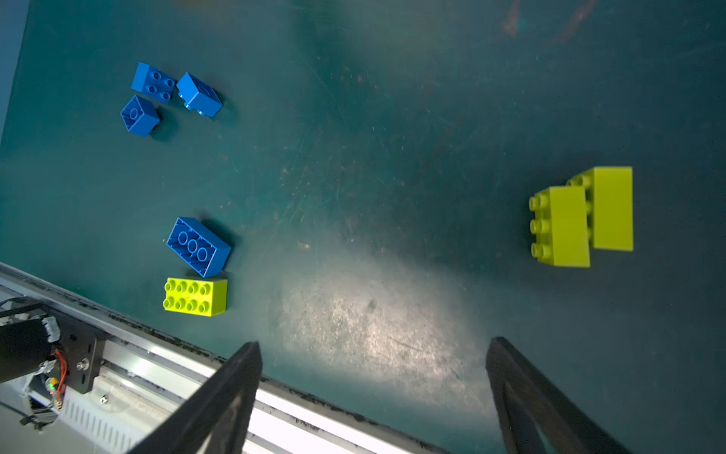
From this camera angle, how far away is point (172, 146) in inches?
12.34

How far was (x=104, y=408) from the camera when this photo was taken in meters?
0.297

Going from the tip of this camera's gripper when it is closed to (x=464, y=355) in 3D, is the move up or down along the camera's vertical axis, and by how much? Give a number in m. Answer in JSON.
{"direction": "down", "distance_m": 0.057}

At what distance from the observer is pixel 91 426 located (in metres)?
0.302

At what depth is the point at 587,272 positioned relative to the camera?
0.184 meters

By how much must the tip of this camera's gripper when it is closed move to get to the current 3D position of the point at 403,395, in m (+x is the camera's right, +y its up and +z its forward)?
(0.034, -0.094, 0.118)

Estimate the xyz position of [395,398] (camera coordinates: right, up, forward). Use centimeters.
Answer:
(2.7, -14.8, 21.4)

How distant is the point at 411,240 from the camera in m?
0.222

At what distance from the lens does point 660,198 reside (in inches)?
6.92

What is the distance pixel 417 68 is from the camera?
9.18 inches

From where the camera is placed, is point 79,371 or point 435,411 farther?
point 79,371

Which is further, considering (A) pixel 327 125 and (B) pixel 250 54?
(B) pixel 250 54

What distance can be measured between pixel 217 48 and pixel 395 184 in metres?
0.270

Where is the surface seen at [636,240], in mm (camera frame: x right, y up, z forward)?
(190, -20, 178)

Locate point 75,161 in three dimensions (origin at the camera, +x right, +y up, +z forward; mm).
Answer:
(-417, 65, 368)

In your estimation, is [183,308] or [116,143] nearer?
[183,308]

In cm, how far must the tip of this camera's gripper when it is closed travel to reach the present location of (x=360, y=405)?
16.7

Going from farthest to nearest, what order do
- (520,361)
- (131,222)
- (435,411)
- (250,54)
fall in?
1. (131,222)
2. (250,54)
3. (435,411)
4. (520,361)

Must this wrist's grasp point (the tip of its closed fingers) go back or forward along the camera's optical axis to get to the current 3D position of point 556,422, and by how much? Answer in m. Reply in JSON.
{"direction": "back", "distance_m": 0.032}

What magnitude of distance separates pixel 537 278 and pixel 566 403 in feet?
0.494

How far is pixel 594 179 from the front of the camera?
0.161m

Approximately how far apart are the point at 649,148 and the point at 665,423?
0.560 feet

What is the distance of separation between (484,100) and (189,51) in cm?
35.3

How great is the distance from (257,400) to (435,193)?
0.824 ft

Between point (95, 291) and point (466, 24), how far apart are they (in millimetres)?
516

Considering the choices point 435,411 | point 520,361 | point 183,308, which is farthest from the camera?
point 183,308

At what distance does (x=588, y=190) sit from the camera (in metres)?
0.167
